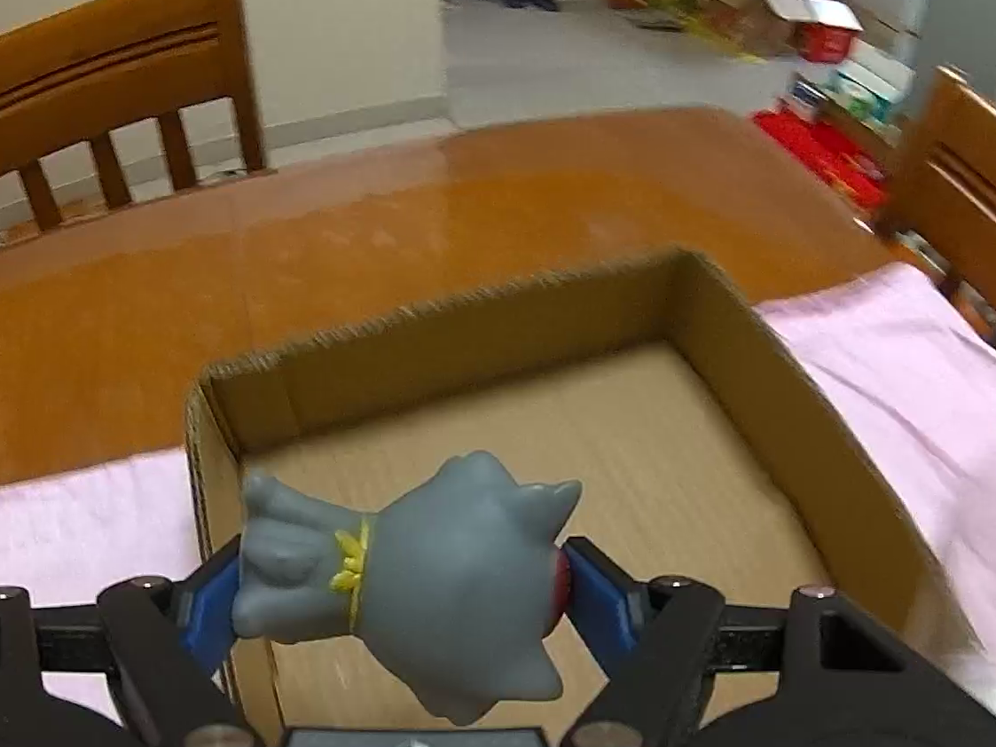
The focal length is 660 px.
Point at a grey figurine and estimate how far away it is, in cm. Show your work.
Position in the image: (452, 581)
Opposite edges: (241, 566), (566, 597)
Apparent span = √((566 - 241)² + (597 - 566)²) = 326 px
Real span ≈ 6.4 cm
Depth = focal length × real span / apparent span = 660 × 6.4 / 326 = 13.0 cm
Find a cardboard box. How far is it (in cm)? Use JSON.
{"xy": [634, 377], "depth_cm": 33.1}
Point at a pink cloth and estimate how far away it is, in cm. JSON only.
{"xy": [73, 533], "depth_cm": 29.6}
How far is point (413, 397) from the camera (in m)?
0.32
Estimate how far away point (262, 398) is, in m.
0.29
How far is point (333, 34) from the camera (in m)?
1.77
